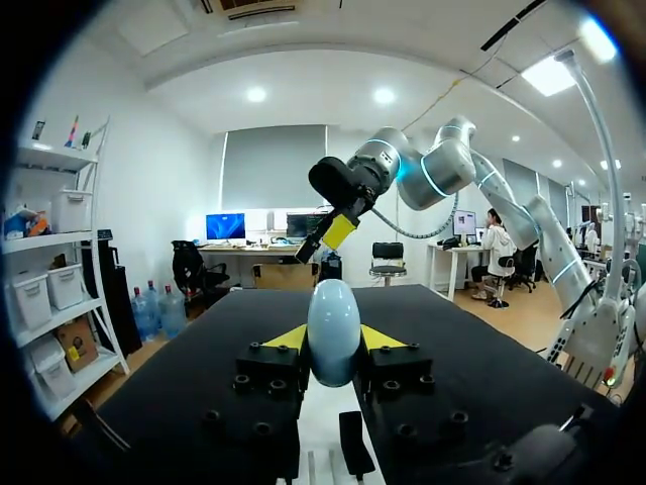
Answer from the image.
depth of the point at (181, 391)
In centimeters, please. About 18.1 centimeters from the camera.
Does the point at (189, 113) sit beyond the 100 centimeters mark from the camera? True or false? True.
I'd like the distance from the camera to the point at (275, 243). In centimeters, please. The point at (275, 243) sits about 250.4 centimeters away.
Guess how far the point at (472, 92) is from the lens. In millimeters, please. It's about 1491 millimeters away.
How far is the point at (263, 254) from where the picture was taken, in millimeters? Looks like 2178 millimeters.
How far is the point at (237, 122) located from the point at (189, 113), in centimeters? That's roughly 74.6 centimeters.
